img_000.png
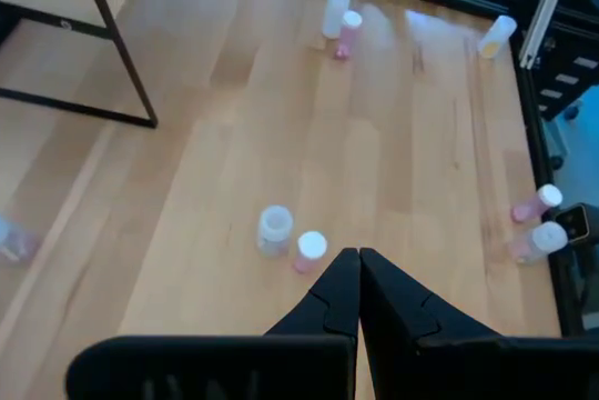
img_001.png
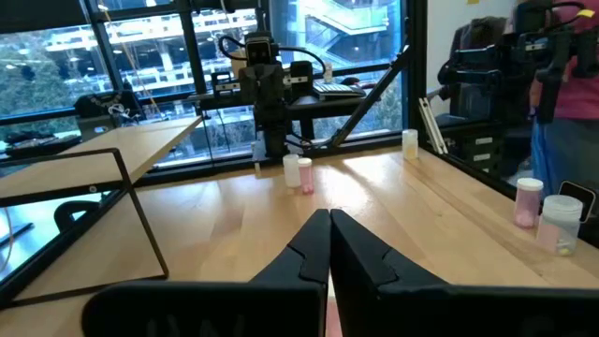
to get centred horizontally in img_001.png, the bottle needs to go left.
